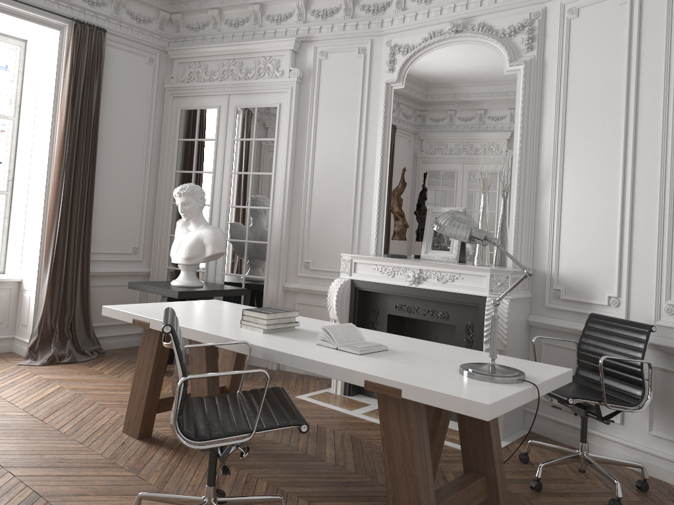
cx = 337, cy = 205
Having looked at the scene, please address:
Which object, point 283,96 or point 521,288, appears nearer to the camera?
point 521,288

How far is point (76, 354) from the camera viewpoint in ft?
17.3

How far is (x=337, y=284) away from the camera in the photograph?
476 centimetres

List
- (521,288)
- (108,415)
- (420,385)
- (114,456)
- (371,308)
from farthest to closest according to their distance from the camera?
(371,308) → (521,288) → (108,415) → (114,456) → (420,385)

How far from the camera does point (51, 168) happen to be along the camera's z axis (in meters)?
5.34

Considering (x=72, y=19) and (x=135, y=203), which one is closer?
(x=72, y=19)

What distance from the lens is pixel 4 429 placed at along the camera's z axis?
11.5 feet

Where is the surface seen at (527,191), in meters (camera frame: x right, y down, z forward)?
(1.40, -0.10, 4.28)

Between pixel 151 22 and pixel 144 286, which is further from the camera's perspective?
pixel 151 22

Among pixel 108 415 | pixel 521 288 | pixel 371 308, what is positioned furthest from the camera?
pixel 371 308

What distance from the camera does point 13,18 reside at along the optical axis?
521cm

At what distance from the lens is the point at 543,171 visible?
13.9 feet

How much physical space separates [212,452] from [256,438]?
1.46 m

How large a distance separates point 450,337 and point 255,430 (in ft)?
8.71

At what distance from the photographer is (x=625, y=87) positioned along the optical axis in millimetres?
3767

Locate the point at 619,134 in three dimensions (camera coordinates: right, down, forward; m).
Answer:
(1.84, -0.46, 3.79)

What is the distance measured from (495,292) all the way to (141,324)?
2293 millimetres

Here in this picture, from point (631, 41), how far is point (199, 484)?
3.69 meters

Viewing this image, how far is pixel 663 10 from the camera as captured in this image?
362 cm

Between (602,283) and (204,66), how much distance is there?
14.0 ft

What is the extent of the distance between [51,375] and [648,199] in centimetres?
461

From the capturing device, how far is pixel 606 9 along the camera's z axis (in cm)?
394

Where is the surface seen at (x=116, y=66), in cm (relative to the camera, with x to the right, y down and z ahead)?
(-221, -140, 583)
